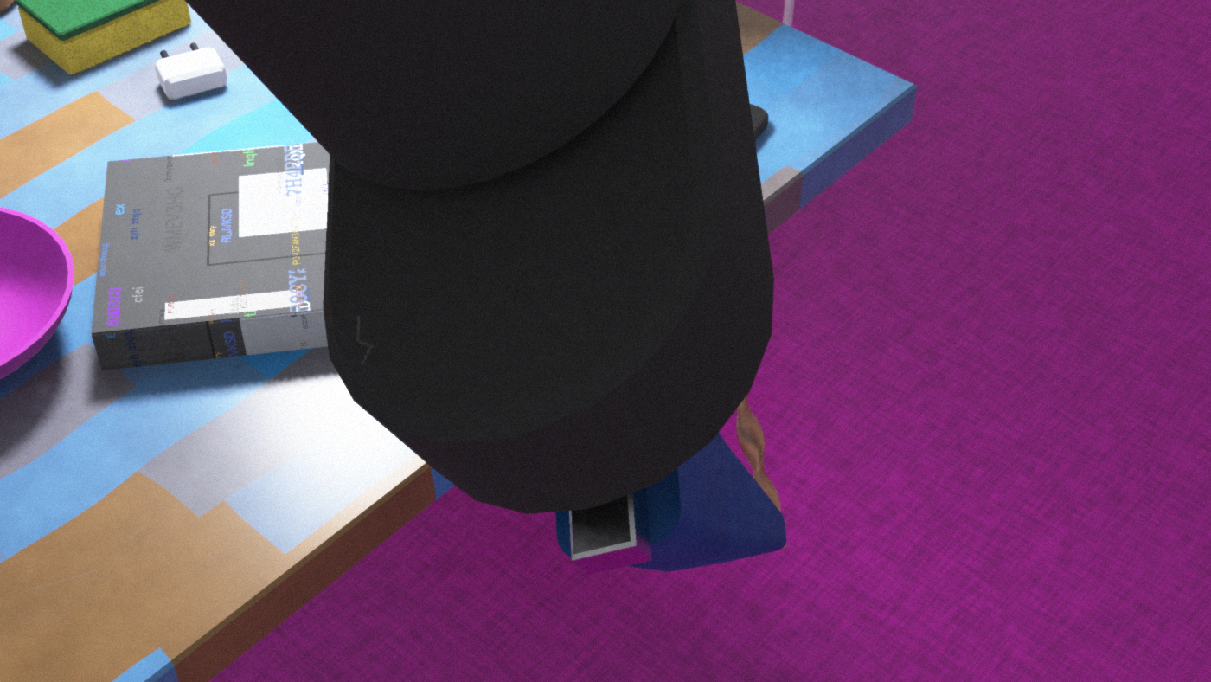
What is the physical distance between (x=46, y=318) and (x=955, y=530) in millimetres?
1357

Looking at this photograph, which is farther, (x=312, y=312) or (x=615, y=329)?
(x=312, y=312)

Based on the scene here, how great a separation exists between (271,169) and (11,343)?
0.547 feet

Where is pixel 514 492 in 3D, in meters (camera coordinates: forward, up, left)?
(0.189, -0.018, 0.011)

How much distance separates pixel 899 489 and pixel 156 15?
124.4 centimetres

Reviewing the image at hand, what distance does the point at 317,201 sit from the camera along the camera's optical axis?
0.853 metres

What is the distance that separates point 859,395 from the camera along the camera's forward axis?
209.5cm

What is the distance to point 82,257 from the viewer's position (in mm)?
857

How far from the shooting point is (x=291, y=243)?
2.716ft

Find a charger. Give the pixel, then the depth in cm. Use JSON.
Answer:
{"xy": [190, 73], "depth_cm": 95.3}

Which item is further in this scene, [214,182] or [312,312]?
[214,182]

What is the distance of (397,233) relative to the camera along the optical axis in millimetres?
194

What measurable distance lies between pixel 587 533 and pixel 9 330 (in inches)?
27.13

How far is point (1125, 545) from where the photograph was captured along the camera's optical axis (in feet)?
6.296

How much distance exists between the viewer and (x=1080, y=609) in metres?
1.850

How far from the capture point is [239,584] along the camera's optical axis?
70.1cm

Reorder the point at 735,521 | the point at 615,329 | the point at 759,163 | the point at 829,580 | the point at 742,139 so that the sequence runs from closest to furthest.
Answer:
1. the point at 615,329
2. the point at 742,139
3. the point at 735,521
4. the point at 759,163
5. the point at 829,580

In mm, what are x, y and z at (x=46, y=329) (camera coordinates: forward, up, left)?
(768, 6, 272)
